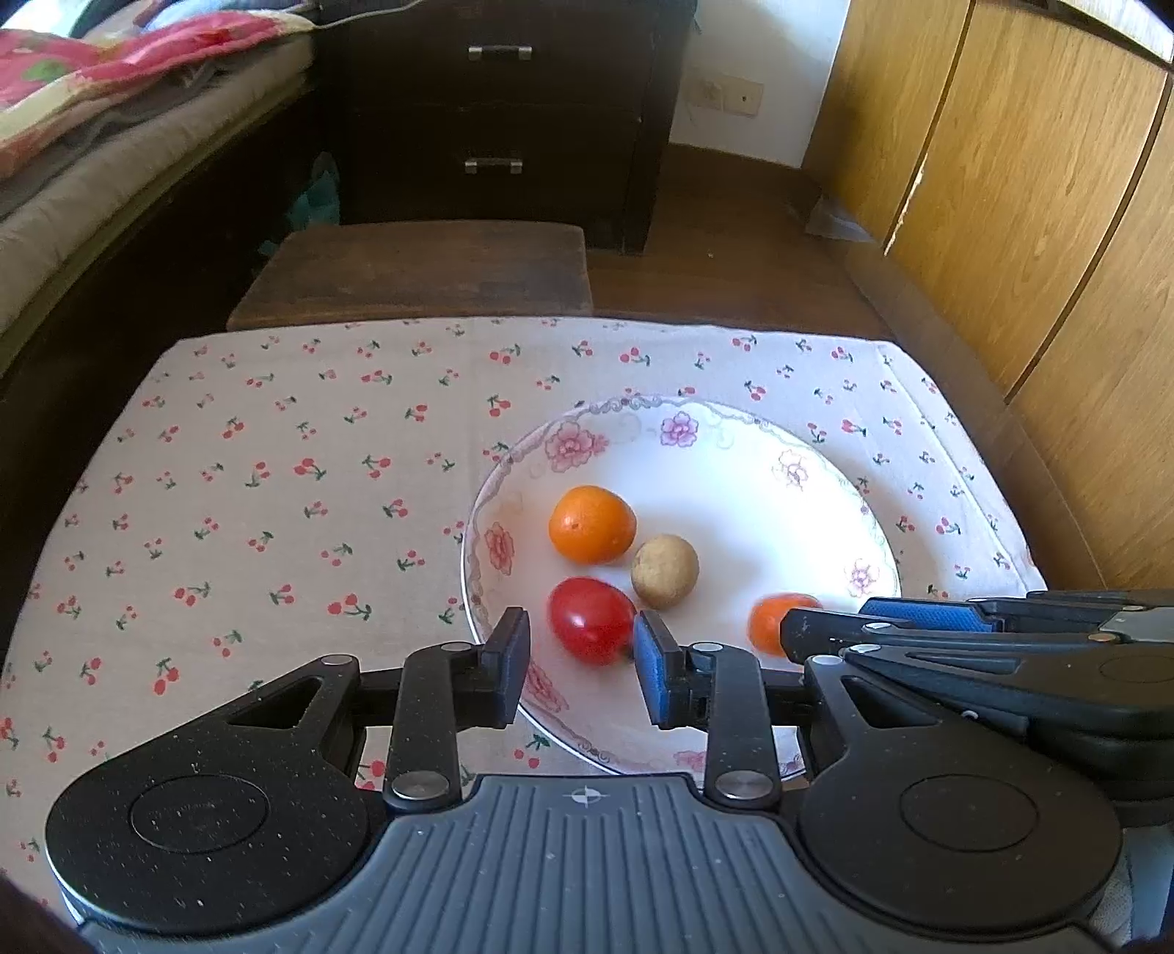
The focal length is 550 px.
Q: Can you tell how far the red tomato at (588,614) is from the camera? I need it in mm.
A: Somewhere near 197 mm.
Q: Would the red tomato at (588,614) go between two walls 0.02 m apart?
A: No.
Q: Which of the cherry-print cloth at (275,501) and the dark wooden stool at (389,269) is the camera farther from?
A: Probably the dark wooden stool.
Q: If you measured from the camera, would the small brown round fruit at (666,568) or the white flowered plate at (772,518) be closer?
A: It's the small brown round fruit.
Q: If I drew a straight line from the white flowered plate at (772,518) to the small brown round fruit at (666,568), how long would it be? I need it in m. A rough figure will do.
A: Roughly 0.08 m.
